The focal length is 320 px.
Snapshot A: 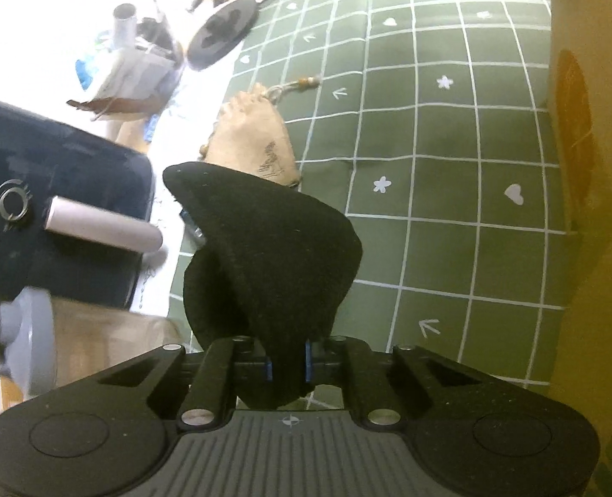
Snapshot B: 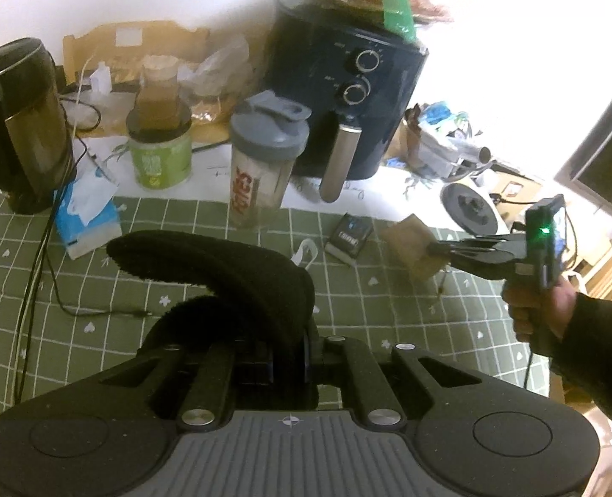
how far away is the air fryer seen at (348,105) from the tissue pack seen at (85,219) They're about 39.8 cm apart.
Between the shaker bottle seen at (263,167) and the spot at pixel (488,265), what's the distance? Around 27.2 cm.
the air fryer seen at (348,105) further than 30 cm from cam Yes.
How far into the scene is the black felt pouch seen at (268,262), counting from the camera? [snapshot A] The black felt pouch seen at (268,262) sits about 11.5 cm away.
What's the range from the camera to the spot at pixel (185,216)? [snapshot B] 44.0 cm.
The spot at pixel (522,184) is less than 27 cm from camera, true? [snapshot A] Yes.
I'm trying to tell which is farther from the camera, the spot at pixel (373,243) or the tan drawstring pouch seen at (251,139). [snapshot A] The tan drawstring pouch seen at (251,139) is farther.
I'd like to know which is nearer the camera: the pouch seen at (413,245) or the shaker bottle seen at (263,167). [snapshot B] I'd say the shaker bottle.
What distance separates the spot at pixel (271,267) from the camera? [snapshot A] I'd say 11.5 cm.
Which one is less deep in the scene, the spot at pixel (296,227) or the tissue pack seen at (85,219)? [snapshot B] The tissue pack seen at (85,219) is closer.
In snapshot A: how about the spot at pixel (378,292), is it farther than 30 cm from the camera No.
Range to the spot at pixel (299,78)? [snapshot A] Approximately 29.6 cm.
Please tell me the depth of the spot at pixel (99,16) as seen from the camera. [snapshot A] Looks like 48.2 cm.
